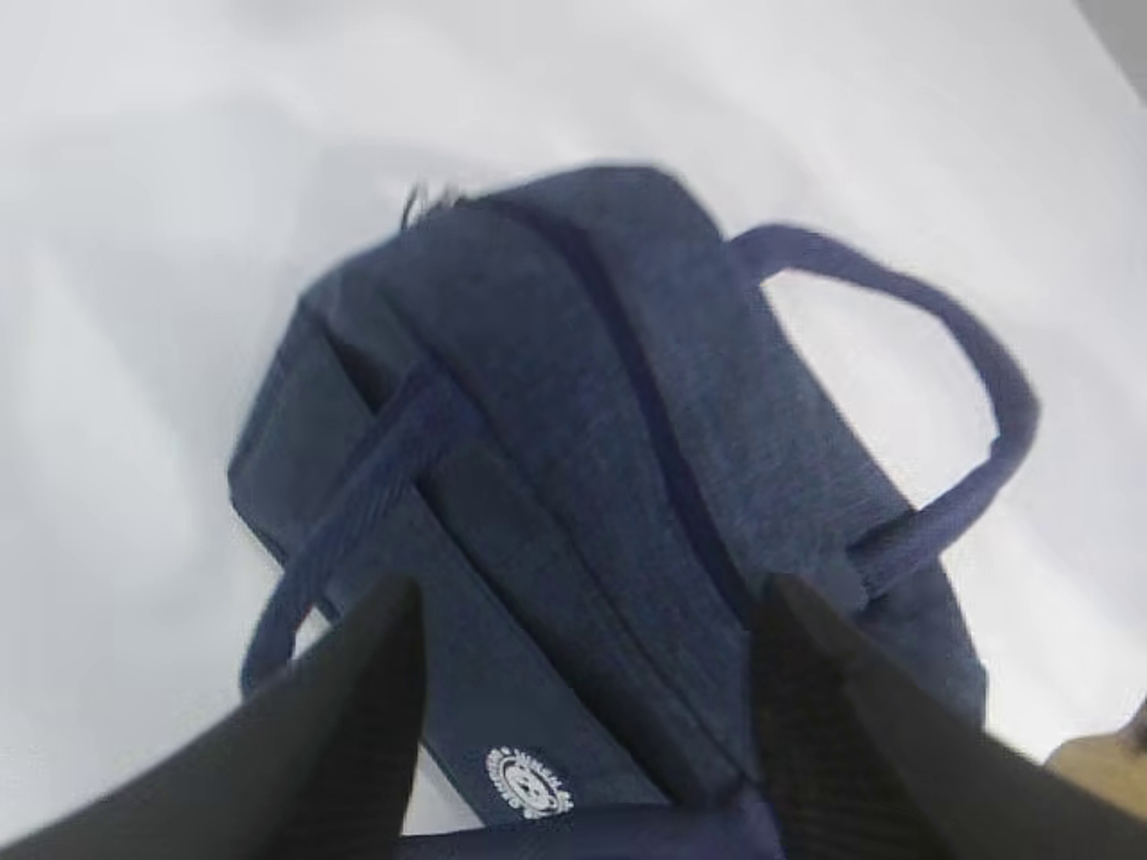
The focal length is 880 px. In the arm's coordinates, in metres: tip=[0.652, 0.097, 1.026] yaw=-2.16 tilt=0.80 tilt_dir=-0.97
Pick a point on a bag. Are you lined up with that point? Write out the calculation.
Bag: at (592, 412)
Going straight down, the gripper lands at: (337, 697)
Error right in the image: about 0.031 m
Error up in the image: about 0.060 m
Image right, in the arm's axes = (cos(yaw), sin(yaw)) = (cos(-2.16), sin(-2.16)) = (-0.556, -0.831)
Image up, in the arm's axes = (-sin(yaw), cos(yaw)) = (0.831, -0.556)
Move = error right * image right + error up * image up = 0.031 * (-0.556, -0.831) + 0.060 * (0.831, -0.556) = (0.033, -0.059) m
Goal = tip + move = (0.652, 0.097) + (0.033, -0.059) = (0.685, 0.038) m
Length of the move = sqrt(0.033^2 + (-0.059)^2) = 0.068 m
Lined up (within 0.02 m)? 0.068 >= 0.02, so no
